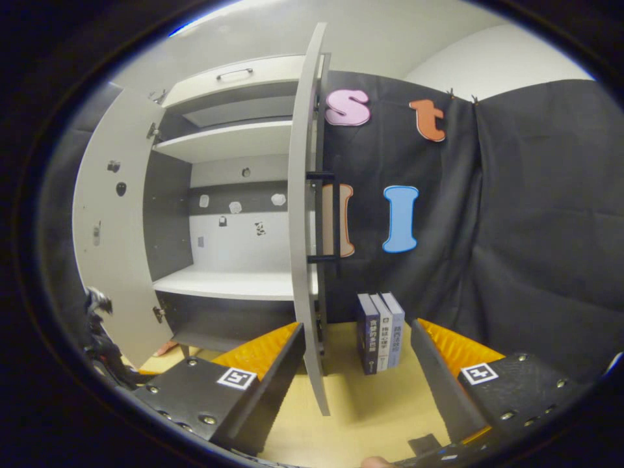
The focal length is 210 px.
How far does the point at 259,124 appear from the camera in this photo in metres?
0.433

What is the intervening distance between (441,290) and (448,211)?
422 millimetres

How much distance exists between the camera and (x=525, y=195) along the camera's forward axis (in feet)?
1.458

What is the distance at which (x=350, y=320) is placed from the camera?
2.870ft

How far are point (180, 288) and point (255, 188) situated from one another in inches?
16.81

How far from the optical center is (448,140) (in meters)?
0.681

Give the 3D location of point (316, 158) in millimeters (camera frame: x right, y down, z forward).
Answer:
(3, -179, 413)

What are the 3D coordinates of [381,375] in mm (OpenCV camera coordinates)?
(198, 532, 515)

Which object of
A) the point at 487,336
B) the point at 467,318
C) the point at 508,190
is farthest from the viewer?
the point at 467,318

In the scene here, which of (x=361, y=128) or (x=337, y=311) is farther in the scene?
(x=337, y=311)

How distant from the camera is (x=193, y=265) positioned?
72.3 cm

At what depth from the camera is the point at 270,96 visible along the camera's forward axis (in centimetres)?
50.6

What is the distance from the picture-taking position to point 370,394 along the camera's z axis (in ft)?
1.444

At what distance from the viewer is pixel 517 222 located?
0.491 m

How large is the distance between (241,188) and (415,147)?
2.278 ft

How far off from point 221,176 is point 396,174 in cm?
65.9

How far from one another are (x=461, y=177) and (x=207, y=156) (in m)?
0.975

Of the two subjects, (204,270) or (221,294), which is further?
(204,270)

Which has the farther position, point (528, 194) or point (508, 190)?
point (508, 190)

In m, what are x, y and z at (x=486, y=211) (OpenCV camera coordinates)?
(0.713, -0.115, 0.643)

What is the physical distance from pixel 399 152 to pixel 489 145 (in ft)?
1.442

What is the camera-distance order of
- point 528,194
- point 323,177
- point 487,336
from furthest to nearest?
point 487,336
point 528,194
point 323,177

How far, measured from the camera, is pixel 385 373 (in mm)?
519
